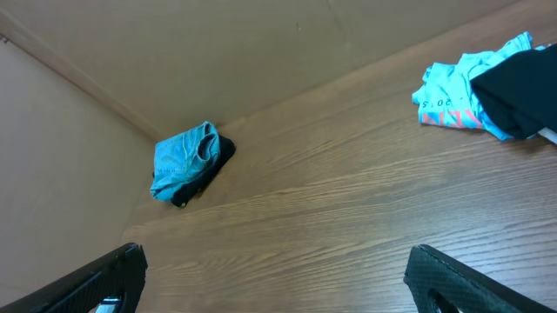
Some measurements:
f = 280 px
Report the depth value at the point at (528, 155). (in inches) No need to be exact. Say it as you would aloud.

eighteen inches

What is the depth value of the point at (271, 104), in inches? No need to be exact. Say it as you would aloud.

forty inches

Estimate how far from the lens the point at (319, 23) is. (in inches) No need to be exact. Say it as you would aloud.

thirty inches

Not the pixel distance, the real one: how far is the point at (151, 49) from the point at (271, 104), in inches? No need to be exact. Say it as you would aloud.

seventeen inches

How much farther from the viewer is the point at (99, 160) than the point at (151, 49), in inches? No need to be exact. Say it as you would aloud.

seven inches

